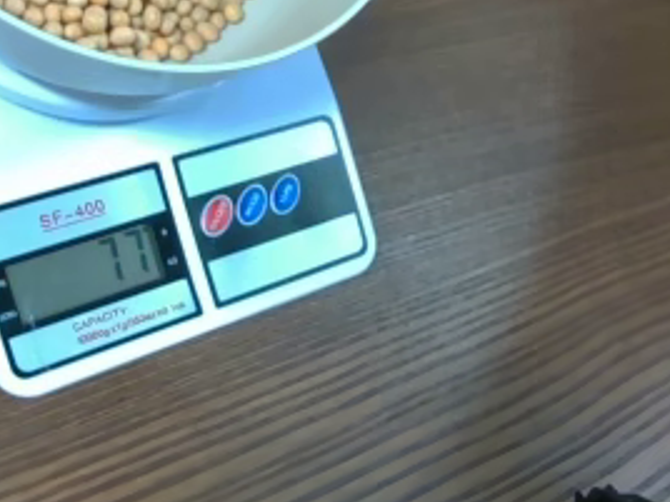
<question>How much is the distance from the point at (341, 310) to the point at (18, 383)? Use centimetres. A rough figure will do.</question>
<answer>roughly 13 centimetres</answer>
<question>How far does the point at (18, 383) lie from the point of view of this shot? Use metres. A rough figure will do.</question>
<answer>roughly 0.25 metres</answer>
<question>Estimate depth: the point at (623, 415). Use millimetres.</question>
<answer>roughly 384 millimetres</answer>
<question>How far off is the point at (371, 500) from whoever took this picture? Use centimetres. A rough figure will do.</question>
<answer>roughly 32 centimetres</answer>
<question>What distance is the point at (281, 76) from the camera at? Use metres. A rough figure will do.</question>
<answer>roughly 0.30 metres</answer>
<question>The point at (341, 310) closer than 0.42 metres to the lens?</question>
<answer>yes</answer>
